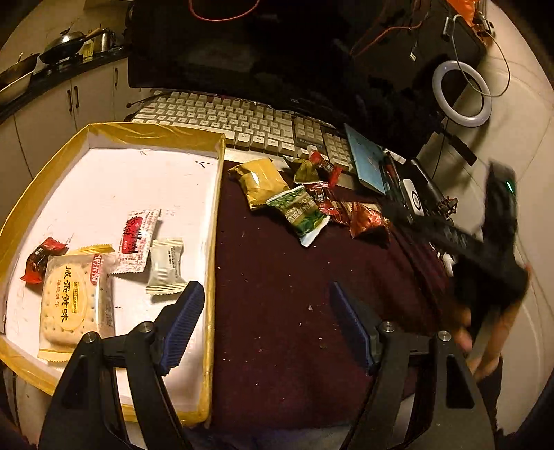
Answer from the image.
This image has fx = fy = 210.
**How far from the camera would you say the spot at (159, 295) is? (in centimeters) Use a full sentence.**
The range from the camera to the spot at (159, 295) is 15.0 cm.

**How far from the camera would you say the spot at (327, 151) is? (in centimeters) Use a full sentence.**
The range from the camera to the spot at (327, 151) is 37.0 cm.

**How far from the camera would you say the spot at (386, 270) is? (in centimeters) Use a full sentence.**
The range from the camera to the spot at (386, 270) is 24.7 cm.

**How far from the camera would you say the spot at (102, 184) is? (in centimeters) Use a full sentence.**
The range from the camera to the spot at (102, 184) is 20.0 cm.

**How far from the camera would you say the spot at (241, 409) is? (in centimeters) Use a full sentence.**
The range from the camera to the spot at (241, 409) is 11.2 cm.

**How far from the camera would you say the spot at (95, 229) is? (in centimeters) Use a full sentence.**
The range from the camera to the spot at (95, 229) is 16.3 cm.

